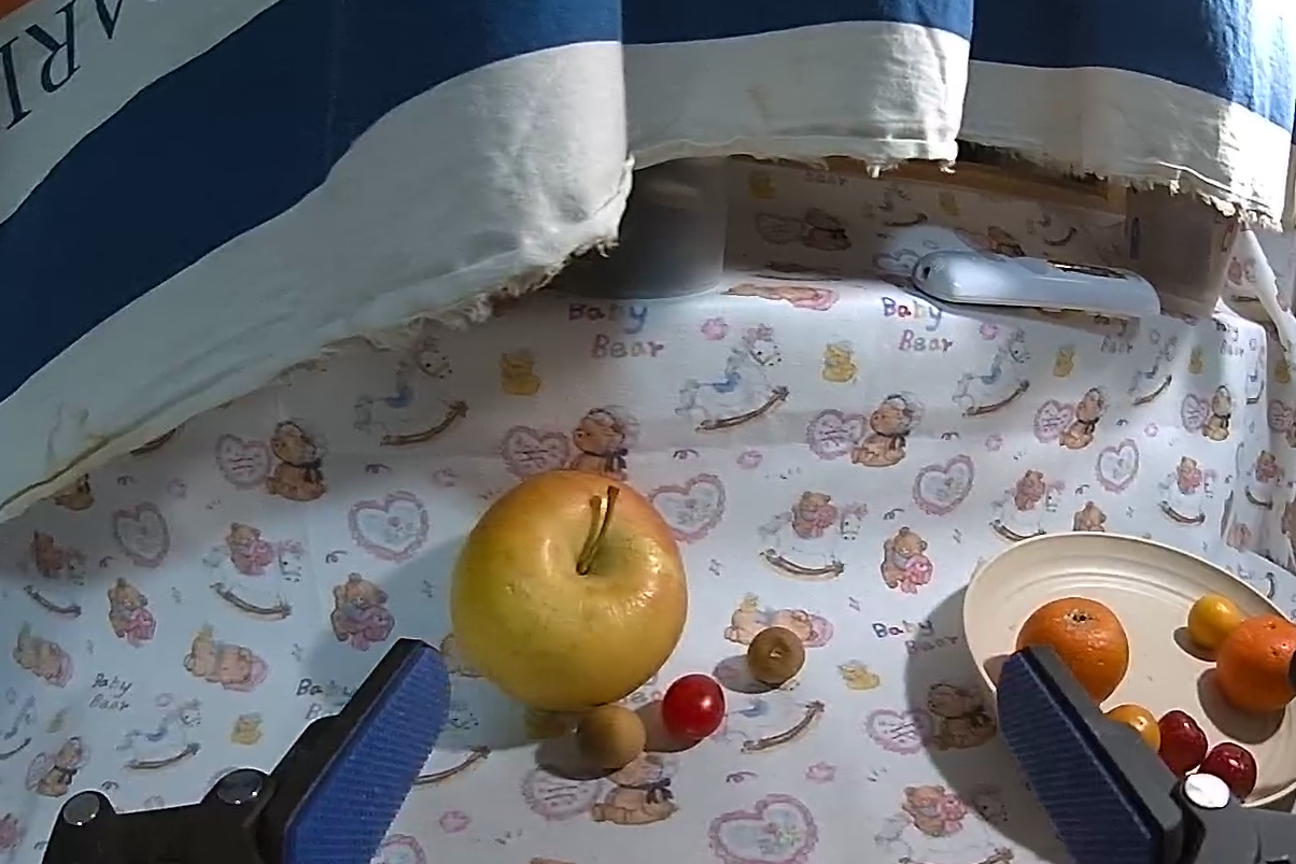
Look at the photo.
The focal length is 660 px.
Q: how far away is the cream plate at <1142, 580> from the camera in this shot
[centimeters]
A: 30.9 cm.
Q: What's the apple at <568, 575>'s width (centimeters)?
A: 8.1 cm.
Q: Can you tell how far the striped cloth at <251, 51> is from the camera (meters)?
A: 0.127 m.
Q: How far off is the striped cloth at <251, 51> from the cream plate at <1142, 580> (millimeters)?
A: 452 mm.
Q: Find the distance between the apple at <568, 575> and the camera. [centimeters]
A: 21.9 cm.
